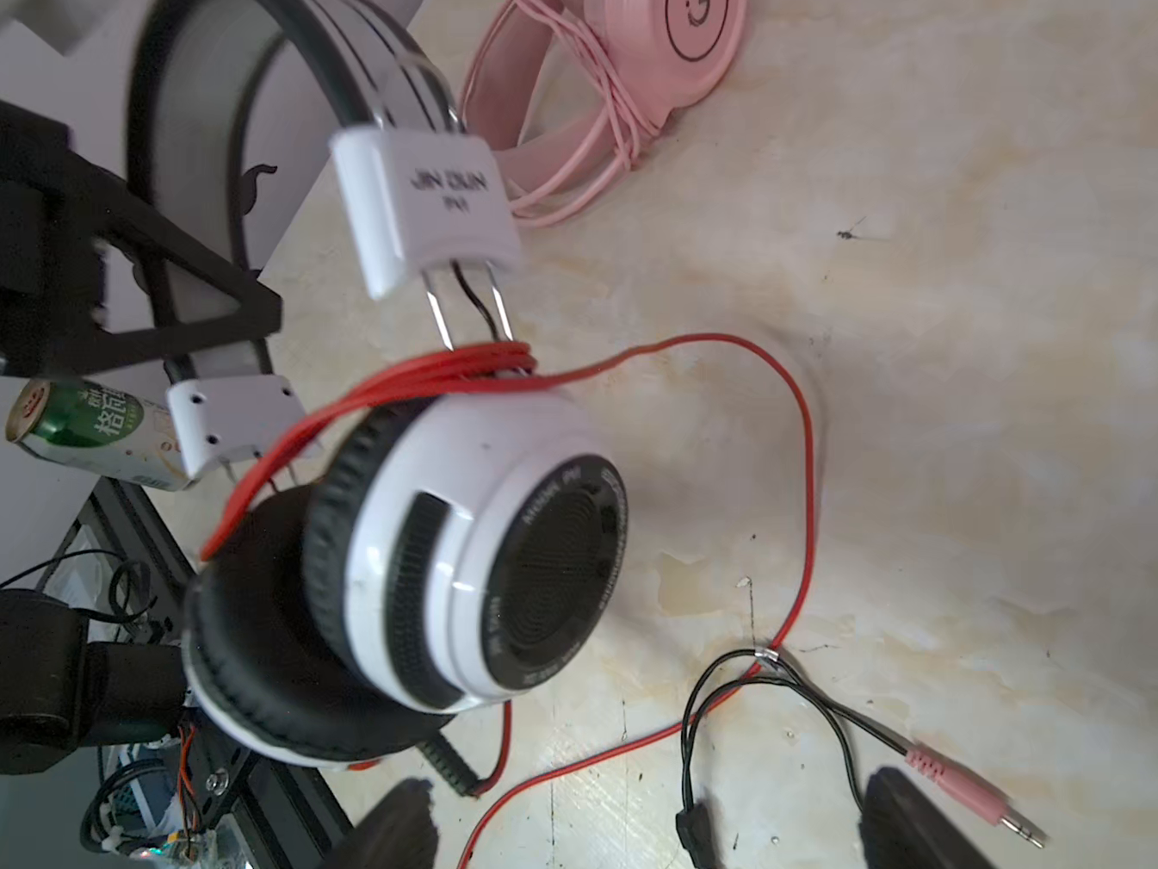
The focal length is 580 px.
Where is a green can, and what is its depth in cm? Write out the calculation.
Position in the image: (81, 425)
Opposite edges: (92, 471), (113, 389)
Apparent size = sqrt((113 - 92)^2 + (471 - 389)^2) = 85 px
Physical size ≈ 6.3 cm
Distance from the camera = focal length * physical size / apparent size = 580 * 6.3 / 85 = 43.0 cm
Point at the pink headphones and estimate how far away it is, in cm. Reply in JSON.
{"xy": [649, 37], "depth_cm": 32.1}
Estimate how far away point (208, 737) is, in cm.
39.7
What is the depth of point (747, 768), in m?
0.26
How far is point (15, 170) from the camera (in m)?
0.15
